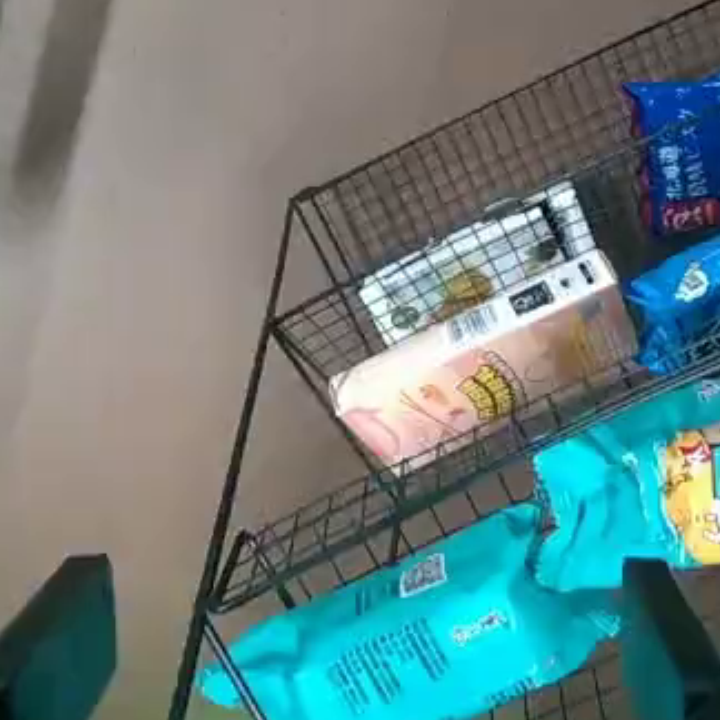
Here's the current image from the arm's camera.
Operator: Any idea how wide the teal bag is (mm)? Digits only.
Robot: 49
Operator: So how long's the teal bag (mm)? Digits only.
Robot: 94
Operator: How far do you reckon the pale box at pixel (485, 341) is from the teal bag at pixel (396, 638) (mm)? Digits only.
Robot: 188
